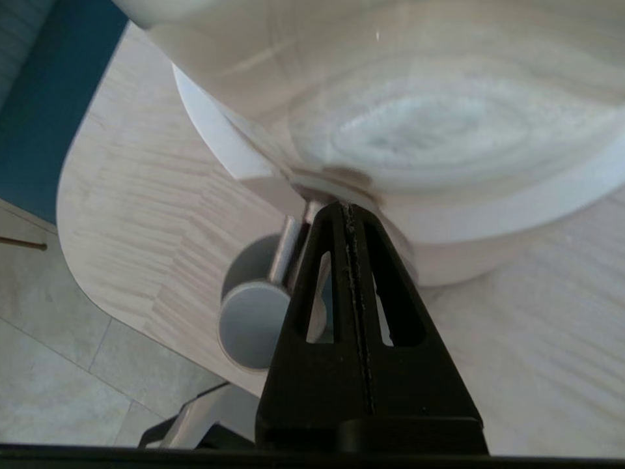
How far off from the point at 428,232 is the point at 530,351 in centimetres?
25.2

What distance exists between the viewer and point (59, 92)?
89.9 centimetres

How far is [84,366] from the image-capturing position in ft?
4.274

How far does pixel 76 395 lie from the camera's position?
1293 mm

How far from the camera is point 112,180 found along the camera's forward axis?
0.458 meters

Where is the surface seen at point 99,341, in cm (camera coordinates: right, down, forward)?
(-67.5, 33.8, 130.2)

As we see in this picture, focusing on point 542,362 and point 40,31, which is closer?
point 542,362

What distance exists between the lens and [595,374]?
31.2cm

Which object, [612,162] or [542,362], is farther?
[542,362]

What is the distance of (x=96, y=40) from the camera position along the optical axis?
89.8cm

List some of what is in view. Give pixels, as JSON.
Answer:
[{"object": "tap", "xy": [286, 251]}]

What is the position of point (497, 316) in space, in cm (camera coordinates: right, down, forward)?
(14.9, 6.7, 33.7)

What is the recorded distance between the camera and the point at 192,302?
1.336 feet

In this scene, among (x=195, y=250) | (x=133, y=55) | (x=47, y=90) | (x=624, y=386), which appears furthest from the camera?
(x=47, y=90)

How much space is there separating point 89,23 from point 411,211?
1.053m

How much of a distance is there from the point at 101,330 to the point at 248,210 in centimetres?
113.4

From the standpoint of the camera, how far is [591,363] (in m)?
0.314

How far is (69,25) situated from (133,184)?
0.737 meters
